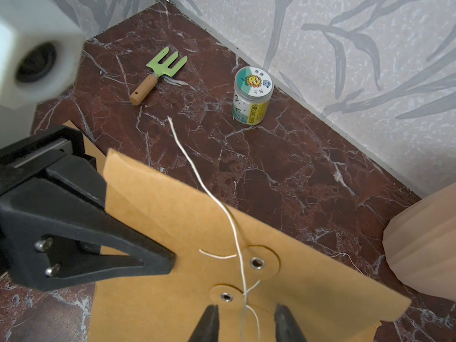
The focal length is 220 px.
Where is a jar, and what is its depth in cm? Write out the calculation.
Location: (253, 84)
Opposite edges: (234, 91), (269, 99)
Size in the image = sqrt((269 - 234)**2 + (99 - 91)**2) = 36 px
Real size ~ 7.6 cm
Depth = focal length * real size / size in the image = 220 * 7.6 / 36 = 46.4 cm
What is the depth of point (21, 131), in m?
0.118
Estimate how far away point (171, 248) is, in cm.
12.7
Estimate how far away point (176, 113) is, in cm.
50.1
